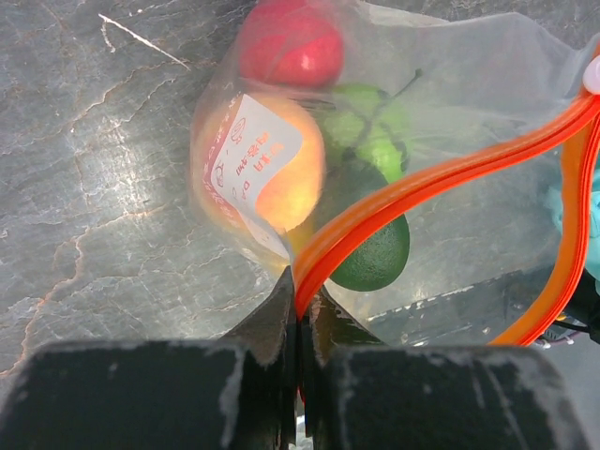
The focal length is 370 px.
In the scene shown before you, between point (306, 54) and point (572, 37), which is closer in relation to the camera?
point (306, 54)

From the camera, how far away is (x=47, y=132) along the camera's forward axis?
276 mm

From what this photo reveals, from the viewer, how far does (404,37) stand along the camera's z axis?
1.091 ft

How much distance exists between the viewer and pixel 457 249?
1.440 ft

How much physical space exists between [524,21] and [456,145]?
0.448 feet

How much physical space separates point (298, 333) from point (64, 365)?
0.202ft

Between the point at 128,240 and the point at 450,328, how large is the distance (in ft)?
1.316

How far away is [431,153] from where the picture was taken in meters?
0.378

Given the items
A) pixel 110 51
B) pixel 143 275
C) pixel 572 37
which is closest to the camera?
pixel 110 51

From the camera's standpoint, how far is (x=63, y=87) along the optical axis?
0.269 m

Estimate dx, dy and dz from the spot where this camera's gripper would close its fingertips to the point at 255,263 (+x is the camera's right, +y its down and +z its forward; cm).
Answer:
(-4.8, 2.0, 21.7)

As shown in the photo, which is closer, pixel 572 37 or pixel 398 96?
pixel 398 96

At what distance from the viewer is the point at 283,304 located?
0.101m

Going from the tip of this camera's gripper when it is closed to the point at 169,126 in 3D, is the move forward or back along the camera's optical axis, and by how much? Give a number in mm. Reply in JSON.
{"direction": "forward", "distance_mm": 150}

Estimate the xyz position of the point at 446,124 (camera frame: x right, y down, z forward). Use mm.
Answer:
(145, -103, 374)

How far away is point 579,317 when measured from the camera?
0.465 meters

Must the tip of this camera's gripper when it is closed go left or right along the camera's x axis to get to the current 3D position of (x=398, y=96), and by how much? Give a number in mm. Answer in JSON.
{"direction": "right", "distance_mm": 91}

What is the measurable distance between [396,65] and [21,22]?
11.56 inches

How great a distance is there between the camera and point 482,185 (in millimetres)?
416

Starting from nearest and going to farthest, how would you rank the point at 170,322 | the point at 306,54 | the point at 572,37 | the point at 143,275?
1. the point at 306,54
2. the point at 143,275
3. the point at 170,322
4. the point at 572,37

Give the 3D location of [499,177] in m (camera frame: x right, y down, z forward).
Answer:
(0.224, -0.054, 0.420)

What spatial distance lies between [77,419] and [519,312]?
58.3cm

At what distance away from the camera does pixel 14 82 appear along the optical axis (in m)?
0.260

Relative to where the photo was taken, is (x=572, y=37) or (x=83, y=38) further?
(x=572, y=37)

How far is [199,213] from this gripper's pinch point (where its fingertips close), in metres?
0.207

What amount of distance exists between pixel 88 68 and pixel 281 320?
275mm

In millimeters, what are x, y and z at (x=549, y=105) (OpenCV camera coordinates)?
(272, -133, 404)
